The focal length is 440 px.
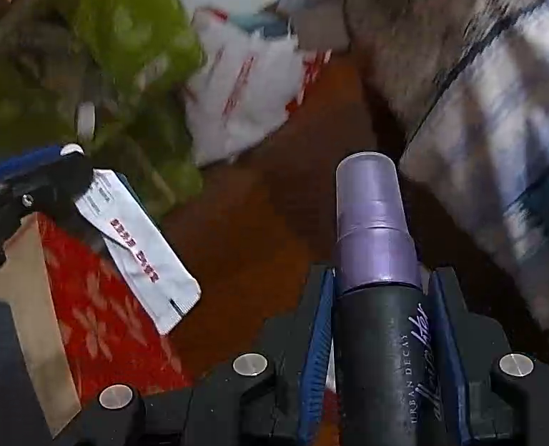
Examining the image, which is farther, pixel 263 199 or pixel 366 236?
pixel 263 199

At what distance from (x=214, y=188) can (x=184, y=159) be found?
0.288 ft

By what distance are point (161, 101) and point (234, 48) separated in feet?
0.546

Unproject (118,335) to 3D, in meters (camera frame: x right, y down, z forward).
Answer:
(-0.229, 0.162, 0.595)

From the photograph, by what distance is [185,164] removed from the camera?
0.851m

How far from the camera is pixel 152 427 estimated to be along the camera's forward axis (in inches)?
2.87

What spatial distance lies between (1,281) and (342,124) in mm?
684

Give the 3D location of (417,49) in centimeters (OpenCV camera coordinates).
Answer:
(12.2, -15.3, 35.2)

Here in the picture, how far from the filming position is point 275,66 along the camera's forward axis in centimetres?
81.4

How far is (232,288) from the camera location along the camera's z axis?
0.781 metres

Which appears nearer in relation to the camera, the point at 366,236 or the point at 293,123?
the point at 366,236

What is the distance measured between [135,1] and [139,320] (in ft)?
1.569

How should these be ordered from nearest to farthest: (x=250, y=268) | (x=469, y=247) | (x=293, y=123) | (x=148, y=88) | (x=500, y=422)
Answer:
(x=500, y=422), (x=148, y=88), (x=469, y=247), (x=250, y=268), (x=293, y=123)

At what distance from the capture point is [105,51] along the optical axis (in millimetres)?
513

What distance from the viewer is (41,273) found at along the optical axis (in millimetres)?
522

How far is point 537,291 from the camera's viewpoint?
31.2 centimetres

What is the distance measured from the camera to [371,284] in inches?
4.16

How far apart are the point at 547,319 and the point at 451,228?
0.389 metres

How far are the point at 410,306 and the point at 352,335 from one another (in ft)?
0.051

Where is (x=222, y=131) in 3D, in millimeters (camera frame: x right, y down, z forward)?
(-106, -178, 865)

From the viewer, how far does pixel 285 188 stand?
0.837 metres

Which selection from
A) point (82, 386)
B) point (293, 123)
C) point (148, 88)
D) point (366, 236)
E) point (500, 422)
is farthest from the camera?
point (293, 123)

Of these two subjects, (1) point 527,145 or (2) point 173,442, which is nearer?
(2) point 173,442
